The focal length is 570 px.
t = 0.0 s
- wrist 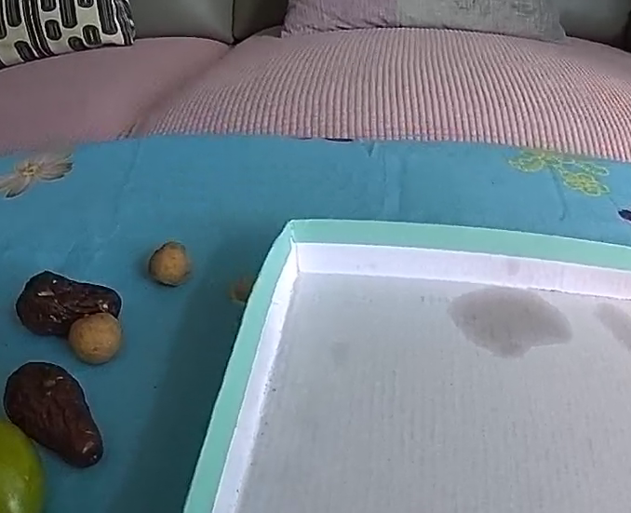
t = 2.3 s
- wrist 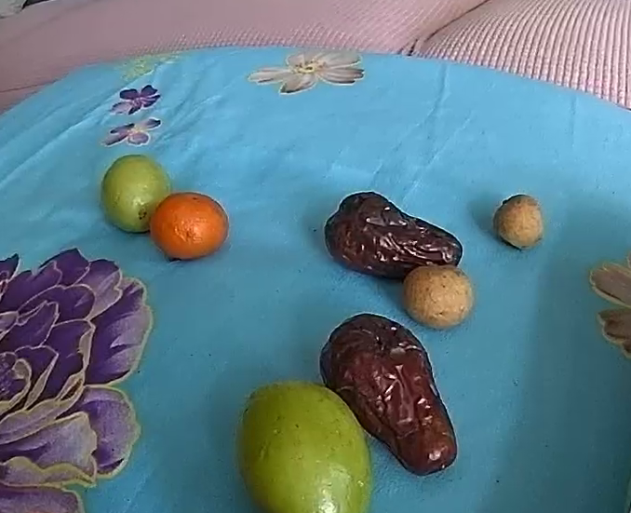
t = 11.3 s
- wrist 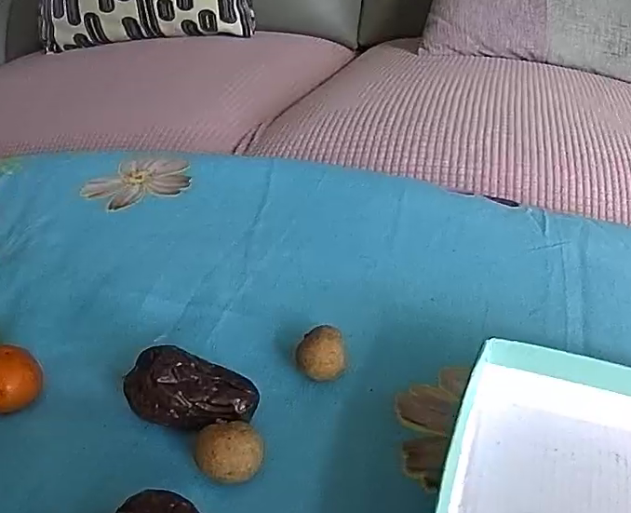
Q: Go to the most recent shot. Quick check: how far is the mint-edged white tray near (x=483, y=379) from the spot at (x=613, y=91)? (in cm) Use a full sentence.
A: In the real scene, the mint-edged white tray near (x=483, y=379) and the spot at (x=613, y=91) are separated by 54 centimeters, point to point.
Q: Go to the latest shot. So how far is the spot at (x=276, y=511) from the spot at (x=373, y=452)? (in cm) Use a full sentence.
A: The 3D distance between the spot at (x=276, y=511) and the spot at (x=373, y=452) comes to 5 centimeters.
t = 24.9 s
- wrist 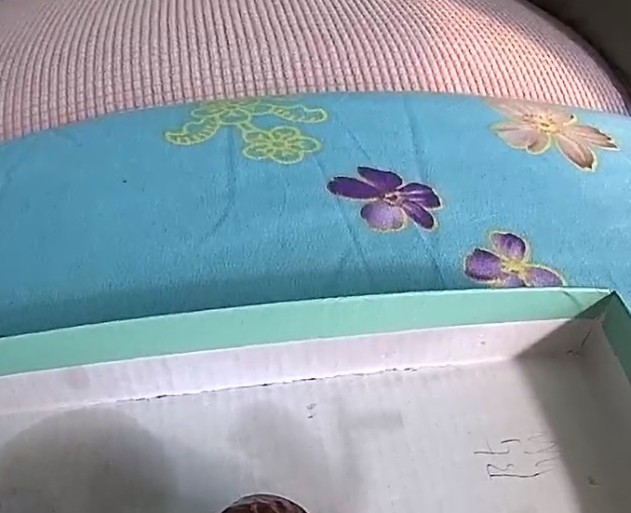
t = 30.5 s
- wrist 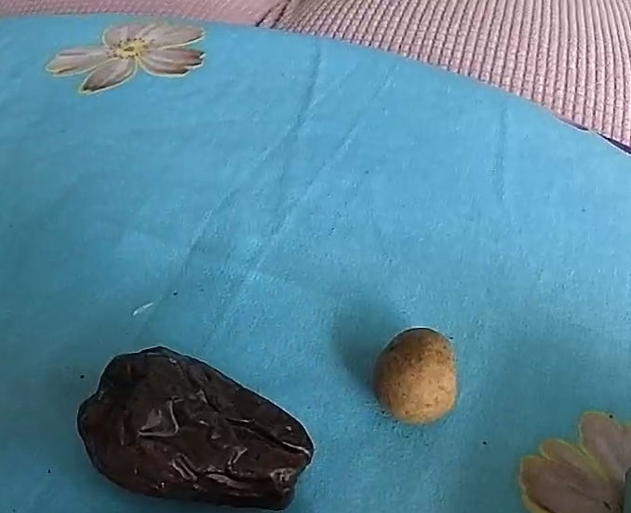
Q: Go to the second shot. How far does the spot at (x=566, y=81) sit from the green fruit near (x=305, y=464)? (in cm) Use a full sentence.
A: distance from the green fruit near (x=305, y=464) to the spot at (x=566, y=81) is roughly 40 centimeters
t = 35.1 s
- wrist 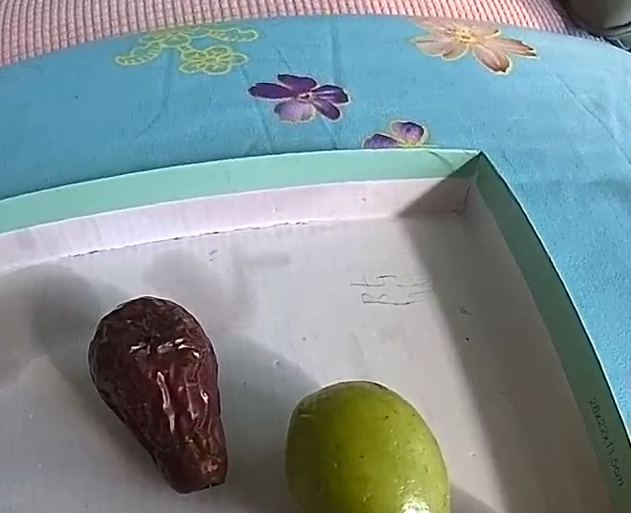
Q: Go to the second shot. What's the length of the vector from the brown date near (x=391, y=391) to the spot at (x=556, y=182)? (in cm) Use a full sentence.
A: The Euclidean distance from the brown date near (x=391, y=391) to the spot at (x=556, y=182) measures 18 centimeters.
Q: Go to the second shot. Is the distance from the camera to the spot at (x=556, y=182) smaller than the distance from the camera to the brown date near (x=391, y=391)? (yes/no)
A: no
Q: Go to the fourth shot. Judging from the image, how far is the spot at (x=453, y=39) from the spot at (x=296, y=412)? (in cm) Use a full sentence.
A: Between the spot at (x=453, y=39) and the spot at (x=296, y=412), the distance is 35 centimeters.
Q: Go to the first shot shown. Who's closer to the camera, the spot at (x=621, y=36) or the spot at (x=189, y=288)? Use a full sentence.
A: Between the spot at (x=621, y=36) and the spot at (x=189, y=288), the one more in the foreground is the spot at (x=189, y=288).
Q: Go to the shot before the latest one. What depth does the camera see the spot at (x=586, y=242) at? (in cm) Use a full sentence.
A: The spot at (x=586, y=242) appears at a camera distance of 20 centimeters.
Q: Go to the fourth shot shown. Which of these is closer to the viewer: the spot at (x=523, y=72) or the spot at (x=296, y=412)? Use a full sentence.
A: Of the spot at (x=523, y=72) and the spot at (x=296, y=412), the camera is closer to the spot at (x=296, y=412).
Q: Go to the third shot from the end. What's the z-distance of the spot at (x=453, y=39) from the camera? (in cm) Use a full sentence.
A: The distance from the camera to the spot at (x=453, y=39) is 41 centimeters.
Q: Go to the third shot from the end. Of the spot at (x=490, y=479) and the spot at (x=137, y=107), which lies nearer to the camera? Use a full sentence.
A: Between the spot at (x=490, y=479) and the spot at (x=137, y=107), the one closer to the camera is the spot at (x=490, y=479).
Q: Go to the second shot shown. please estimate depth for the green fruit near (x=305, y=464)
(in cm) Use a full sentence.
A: From the lens, the green fruit near (x=305, y=464) is about 14 centimeters away.
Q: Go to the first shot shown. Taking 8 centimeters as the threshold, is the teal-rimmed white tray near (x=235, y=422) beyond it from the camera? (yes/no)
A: yes
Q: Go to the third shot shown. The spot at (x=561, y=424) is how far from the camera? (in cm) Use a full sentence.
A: The camera sees the spot at (x=561, y=424) at a depth of 22 centimeters.
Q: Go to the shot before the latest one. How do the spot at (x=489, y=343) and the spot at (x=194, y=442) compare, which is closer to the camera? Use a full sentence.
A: Between the spot at (x=489, y=343) and the spot at (x=194, y=442), the lens is nearest to the spot at (x=194, y=442).
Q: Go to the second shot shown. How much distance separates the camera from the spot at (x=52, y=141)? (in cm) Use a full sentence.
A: The picture puts the spot at (x=52, y=141) at a depth of 40 centimeters.
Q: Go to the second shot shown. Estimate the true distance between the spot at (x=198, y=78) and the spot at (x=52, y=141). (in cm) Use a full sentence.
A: The direct distance between the spot at (x=198, y=78) and the spot at (x=52, y=141) works out to 12 centimeters.
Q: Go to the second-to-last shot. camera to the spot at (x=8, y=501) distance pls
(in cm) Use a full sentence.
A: Looking through the camera, the spot at (x=8, y=501) is about 12 centimeters away.
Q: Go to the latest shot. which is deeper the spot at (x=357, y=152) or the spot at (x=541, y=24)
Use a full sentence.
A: Of the spot at (x=357, y=152) and the spot at (x=541, y=24), the more distant from the viewpoint is the spot at (x=541, y=24).
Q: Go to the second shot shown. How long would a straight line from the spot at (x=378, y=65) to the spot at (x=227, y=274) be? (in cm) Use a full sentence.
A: The estimated distance from the spot at (x=227, y=274) to the spot at (x=378, y=65) is 24 centimeters.
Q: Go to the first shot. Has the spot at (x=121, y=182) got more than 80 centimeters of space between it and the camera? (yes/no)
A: no
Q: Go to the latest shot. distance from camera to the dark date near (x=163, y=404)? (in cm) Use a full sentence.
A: The distance between the lens and the dark date near (x=163, y=404) is 14 centimeters.
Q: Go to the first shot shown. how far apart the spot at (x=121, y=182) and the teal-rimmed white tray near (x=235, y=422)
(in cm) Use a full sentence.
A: The straight-line distance between the spot at (x=121, y=182) and the teal-rimmed white tray near (x=235, y=422) is 27 centimeters.
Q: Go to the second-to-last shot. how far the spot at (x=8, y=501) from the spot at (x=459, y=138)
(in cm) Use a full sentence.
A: In the real scene, the spot at (x=8, y=501) and the spot at (x=459, y=138) are separated by 22 centimeters, point to point.
